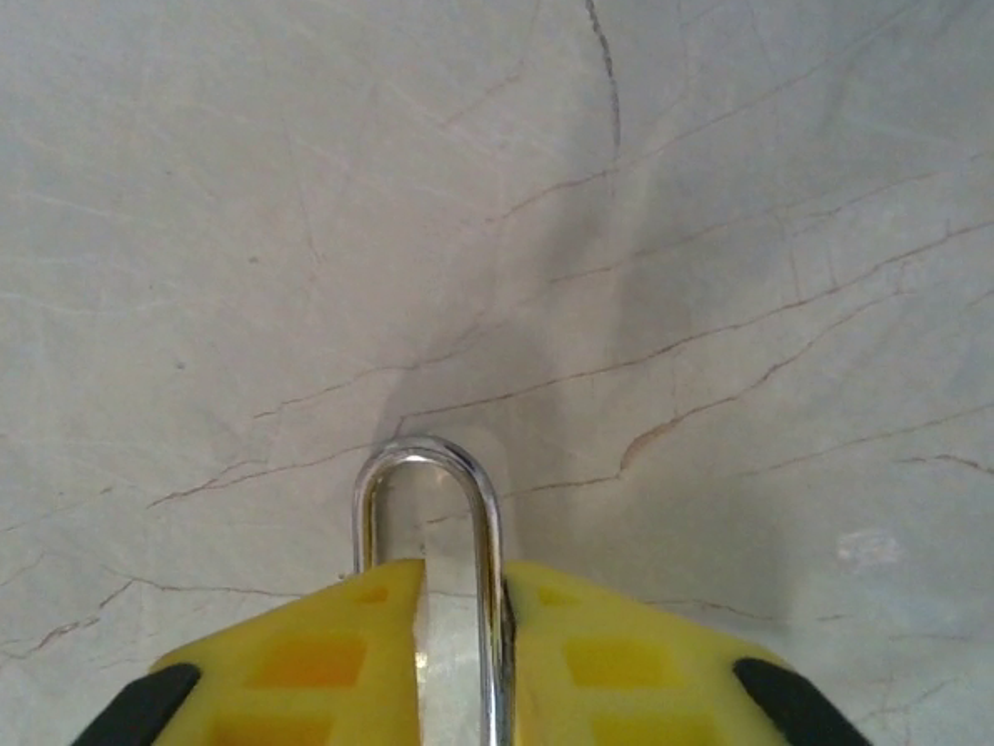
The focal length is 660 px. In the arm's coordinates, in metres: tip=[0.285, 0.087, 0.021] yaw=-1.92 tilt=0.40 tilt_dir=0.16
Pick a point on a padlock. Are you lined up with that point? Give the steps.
Padlock: pixel (427, 448)
Where the gripper would land: (477, 560)
Error right in the picture ~ -0.008 m
Error up in the picture ~ 0.018 m
Picture right, in the arm's axes = (cos(yaw), sin(yaw)) = (cos(-1.92), sin(-1.92)) = (-0.342, -0.940)
Picture up, in the arm's axes = (-sin(yaw), cos(yaw)) = (0.940, -0.342)
Move = error right * picture right + error up * picture up = -0.008 * (-0.342, -0.940) + 0.018 * (0.940, -0.342) = (0.020, 0.001) m
Target = tip + move = (0.285, 0.087) + (0.020, 0.001) = (0.305, 0.088) m
Distance to move = sqrt(0.020**2 + 0.001**2) = 0.02002 m
Lined up (within 0.02 m)? 0.02002 >= 0.02, so no
